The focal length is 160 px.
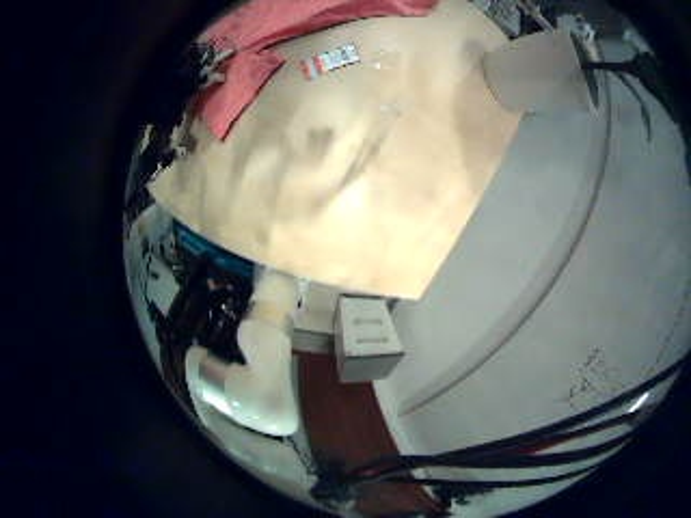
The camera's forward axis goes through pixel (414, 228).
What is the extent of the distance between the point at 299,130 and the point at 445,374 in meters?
1.186

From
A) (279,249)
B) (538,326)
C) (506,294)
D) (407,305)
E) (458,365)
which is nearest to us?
(279,249)

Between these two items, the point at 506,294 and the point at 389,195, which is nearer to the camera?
the point at 389,195

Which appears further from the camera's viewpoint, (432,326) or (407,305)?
(407,305)

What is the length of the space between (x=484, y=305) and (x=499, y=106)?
80.1 centimetres

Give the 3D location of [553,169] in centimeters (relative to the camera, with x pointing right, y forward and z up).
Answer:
(65.7, 58.5, 27.8)

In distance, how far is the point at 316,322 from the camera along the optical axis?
4.001 feet

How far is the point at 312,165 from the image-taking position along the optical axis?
0.218 meters

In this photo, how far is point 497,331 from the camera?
2.018 ft

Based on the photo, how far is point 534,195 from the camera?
0.652 m

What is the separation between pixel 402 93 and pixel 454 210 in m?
0.254

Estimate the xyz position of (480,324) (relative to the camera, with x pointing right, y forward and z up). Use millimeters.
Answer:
(326, 695, -479)

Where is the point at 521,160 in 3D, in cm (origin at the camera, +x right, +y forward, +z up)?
(57.9, 73.8, 36.6)

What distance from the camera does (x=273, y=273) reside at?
0.250 metres

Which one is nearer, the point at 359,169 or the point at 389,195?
the point at 359,169

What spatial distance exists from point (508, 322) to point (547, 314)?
0.180m

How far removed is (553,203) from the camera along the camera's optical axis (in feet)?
1.865

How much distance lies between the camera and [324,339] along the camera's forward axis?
1206 mm

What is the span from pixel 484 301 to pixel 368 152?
2.626 feet

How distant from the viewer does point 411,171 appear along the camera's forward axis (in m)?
0.285

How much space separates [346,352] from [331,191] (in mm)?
976

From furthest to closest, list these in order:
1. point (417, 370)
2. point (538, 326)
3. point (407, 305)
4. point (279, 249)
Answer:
1. point (407, 305)
2. point (417, 370)
3. point (538, 326)
4. point (279, 249)

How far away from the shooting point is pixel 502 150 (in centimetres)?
34.1
